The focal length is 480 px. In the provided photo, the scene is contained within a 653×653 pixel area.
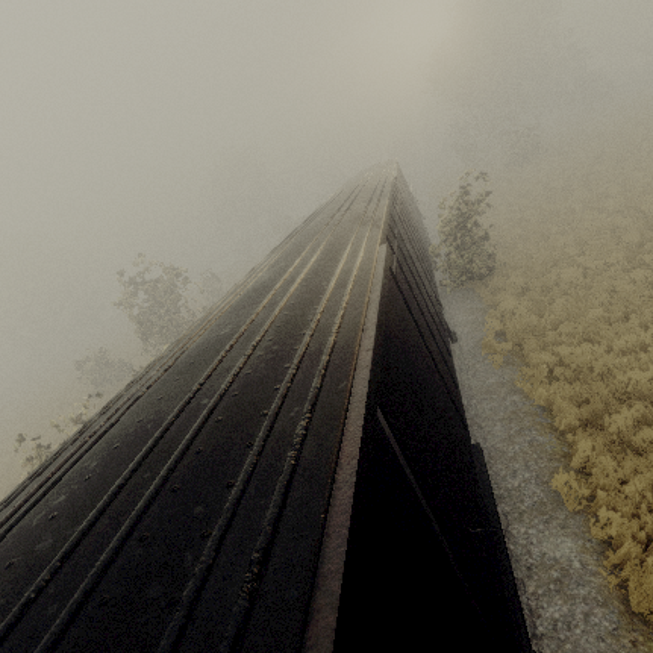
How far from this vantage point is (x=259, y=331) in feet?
16.0

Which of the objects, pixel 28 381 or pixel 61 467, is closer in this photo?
pixel 61 467

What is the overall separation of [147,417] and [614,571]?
6639 millimetres

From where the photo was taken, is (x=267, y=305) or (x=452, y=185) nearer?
(x=267, y=305)

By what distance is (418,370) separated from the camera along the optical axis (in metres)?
6.16

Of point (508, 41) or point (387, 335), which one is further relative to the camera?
point (508, 41)

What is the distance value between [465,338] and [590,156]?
2182 centimetres

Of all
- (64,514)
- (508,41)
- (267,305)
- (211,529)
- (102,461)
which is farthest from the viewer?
(508,41)

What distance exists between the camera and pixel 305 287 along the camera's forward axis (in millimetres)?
5970

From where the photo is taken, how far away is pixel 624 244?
52.6 feet

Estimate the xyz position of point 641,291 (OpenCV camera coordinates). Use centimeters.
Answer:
(818, -99, 1315)

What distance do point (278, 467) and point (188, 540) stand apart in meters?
0.56

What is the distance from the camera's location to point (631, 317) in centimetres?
1232

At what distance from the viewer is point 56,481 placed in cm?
347

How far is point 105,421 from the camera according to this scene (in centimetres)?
443

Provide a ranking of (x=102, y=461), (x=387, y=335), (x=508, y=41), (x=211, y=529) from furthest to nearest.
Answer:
(x=508, y=41) > (x=387, y=335) > (x=102, y=461) > (x=211, y=529)

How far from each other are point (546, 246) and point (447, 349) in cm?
1100

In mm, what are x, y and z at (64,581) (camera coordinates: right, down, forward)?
(-1206, 1149, 2313)

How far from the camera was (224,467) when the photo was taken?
110 inches

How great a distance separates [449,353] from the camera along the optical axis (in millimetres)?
10629
